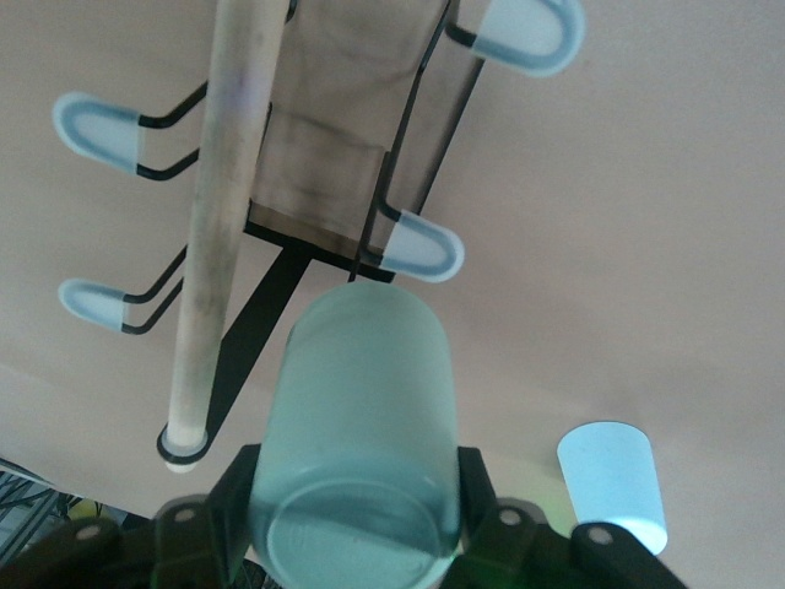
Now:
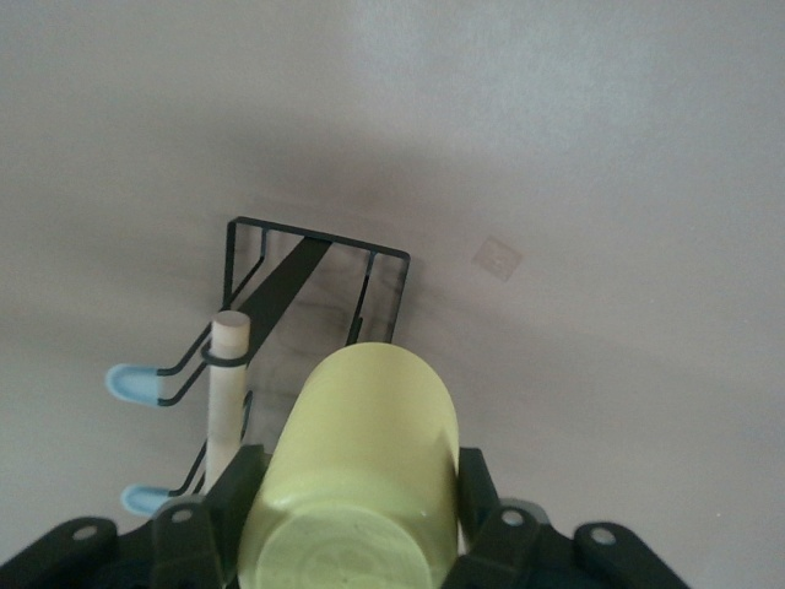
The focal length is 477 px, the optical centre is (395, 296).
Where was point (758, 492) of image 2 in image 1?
out of view
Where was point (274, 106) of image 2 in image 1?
out of view
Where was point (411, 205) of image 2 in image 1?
out of view
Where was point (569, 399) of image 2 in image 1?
[707, 180]
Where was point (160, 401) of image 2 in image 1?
moved
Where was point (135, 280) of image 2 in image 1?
out of view
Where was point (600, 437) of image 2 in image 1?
[724, 242]
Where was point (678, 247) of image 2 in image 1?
out of view
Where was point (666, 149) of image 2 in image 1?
out of view
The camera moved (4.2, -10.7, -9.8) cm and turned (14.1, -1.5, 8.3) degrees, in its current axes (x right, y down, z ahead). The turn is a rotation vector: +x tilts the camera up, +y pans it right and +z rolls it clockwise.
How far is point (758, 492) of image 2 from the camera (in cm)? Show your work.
Same point in image 1: out of view, so can't triangulate
Estimated depth ~ 39.2 cm
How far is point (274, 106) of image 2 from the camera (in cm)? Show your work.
Same point in image 1: out of view, so can't triangulate
Estimated depth ~ 31.1 cm
